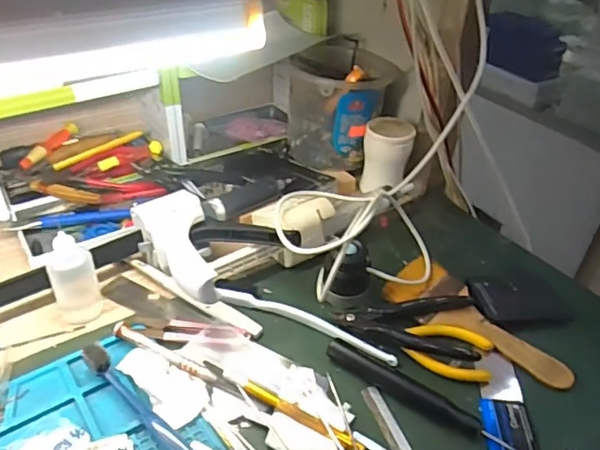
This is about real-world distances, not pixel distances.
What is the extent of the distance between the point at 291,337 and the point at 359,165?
25.3 cm

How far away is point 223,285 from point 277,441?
0.519 ft

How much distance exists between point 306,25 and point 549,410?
1.641 feet

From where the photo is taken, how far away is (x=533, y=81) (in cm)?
113.6

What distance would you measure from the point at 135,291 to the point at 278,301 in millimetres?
136

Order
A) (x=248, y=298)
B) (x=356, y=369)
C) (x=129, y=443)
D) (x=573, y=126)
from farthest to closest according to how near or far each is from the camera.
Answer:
1. (x=573, y=126)
2. (x=248, y=298)
3. (x=356, y=369)
4. (x=129, y=443)

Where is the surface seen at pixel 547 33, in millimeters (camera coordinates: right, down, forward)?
(533, -413, 1143)

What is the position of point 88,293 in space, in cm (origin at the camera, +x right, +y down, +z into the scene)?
(-17.8, 5.8, 44.5)

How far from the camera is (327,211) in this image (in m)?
0.508

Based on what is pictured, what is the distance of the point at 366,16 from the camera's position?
2.188 ft

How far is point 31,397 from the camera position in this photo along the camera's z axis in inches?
14.95

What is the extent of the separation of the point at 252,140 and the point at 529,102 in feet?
2.461

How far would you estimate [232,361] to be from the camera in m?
0.408

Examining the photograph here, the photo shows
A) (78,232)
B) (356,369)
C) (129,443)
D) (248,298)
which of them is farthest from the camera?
(78,232)

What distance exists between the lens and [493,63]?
1191 mm

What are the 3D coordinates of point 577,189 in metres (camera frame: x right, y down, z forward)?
(0.568, -0.074, 1.085)

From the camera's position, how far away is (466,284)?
484 millimetres

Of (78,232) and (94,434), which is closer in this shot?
(94,434)

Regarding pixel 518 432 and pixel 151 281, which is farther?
pixel 151 281

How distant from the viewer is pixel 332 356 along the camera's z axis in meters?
0.421

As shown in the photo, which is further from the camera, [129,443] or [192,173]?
[192,173]

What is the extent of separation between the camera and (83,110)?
0.626 metres

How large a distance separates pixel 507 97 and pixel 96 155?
3.059 ft
